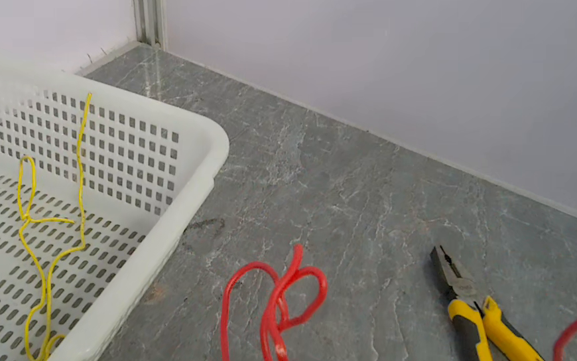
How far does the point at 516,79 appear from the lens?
1.718 feet

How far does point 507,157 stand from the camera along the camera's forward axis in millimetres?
567

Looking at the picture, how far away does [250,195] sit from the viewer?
449 millimetres

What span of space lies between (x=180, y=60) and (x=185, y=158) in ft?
1.038

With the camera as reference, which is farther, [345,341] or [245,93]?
[245,93]

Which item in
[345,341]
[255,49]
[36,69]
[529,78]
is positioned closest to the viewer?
[345,341]

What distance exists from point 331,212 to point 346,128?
0.137 metres

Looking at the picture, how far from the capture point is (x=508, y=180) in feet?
1.900

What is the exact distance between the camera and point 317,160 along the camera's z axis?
50.2cm

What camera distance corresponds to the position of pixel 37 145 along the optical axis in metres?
0.399

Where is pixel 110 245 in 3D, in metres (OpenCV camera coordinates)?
(-0.157, 0.054, 0.368)

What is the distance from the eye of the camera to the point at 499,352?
363 mm

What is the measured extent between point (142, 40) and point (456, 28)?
17.39 inches

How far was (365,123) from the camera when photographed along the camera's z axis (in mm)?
621

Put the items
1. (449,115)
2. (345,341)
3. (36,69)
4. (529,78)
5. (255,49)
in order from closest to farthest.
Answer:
(345,341) < (36,69) < (529,78) < (449,115) < (255,49)

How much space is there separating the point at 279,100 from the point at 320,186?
6.00 inches

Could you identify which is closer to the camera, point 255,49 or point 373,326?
point 373,326

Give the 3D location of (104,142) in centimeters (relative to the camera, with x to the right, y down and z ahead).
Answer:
(-16.5, -3.2, 37.9)

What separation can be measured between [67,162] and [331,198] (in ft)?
0.853

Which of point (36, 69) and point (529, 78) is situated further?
point (529, 78)

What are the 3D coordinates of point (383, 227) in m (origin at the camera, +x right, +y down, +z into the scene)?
(0.082, 0.043, 0.442)

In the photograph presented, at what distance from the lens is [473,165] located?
1.926 feet

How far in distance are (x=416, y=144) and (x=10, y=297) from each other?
0.487 meters
